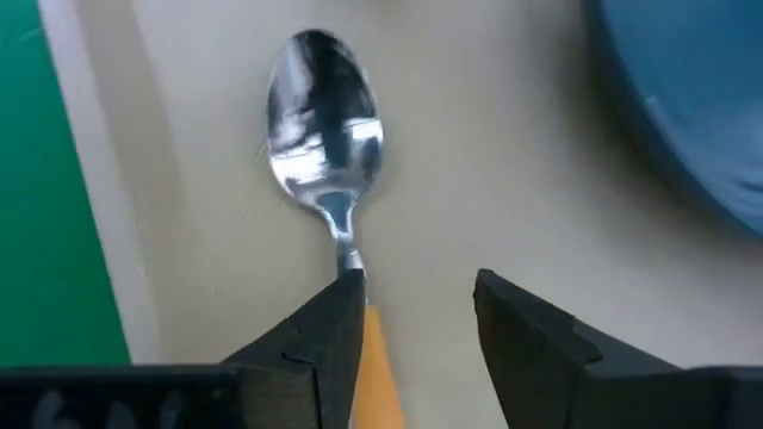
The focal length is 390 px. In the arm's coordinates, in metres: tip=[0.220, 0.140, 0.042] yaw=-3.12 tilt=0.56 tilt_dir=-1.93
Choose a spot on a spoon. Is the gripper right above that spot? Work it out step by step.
Spoon: at (324, 125)
Spot straight below the gripper: (382, 285)
Gap right in the picture ≈ -0.026 m
Gap up in the picture ≈ 0.063 m
Picture right, in the arm's axes = (cos(yaw), sin(yaw)) = (cos(-3.12), sin(-3.12)) = (-1.000, -0.022)
Picture up, in the arm's axes = (-sin(yaw), cos(yaw)) = (0.022, -1.000)
Move = gap right × picture right + gap up × picture up = -0.026 × (-1.000, -0.022) + 0.063 × (0.022, -1.000) = (0.027, -0.062) m
Target = tip + move = (0.220, 0.140) + (0.027, -0.062) = (0.247, 0.078) m
Distance to move = √(0.027² + (-0.062)²) = 0.068 m
Lined up (within 0.02 m)? 0.068 ≥ 0.02, so no
